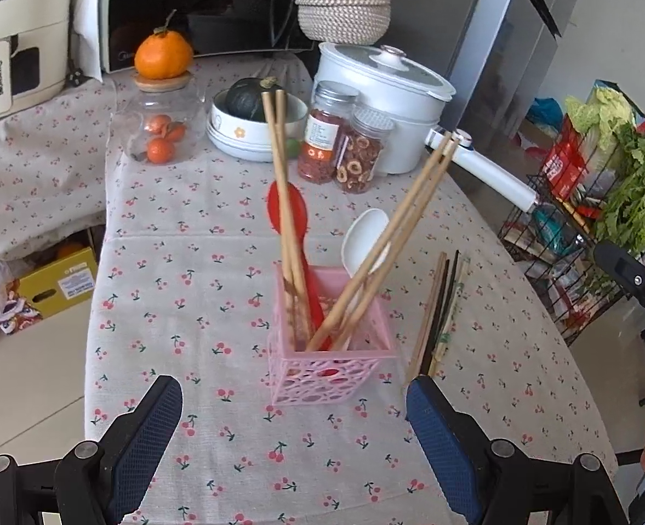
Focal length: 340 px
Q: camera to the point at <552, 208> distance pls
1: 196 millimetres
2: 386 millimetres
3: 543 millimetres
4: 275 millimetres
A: 3
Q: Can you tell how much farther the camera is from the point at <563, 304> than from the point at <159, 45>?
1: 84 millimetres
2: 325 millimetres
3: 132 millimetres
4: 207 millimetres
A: 4
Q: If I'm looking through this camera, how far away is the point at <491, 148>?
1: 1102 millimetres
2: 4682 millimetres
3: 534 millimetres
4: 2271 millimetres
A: 1
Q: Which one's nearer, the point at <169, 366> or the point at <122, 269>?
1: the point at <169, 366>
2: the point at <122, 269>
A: 1
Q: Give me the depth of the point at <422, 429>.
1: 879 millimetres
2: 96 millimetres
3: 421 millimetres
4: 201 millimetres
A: 2
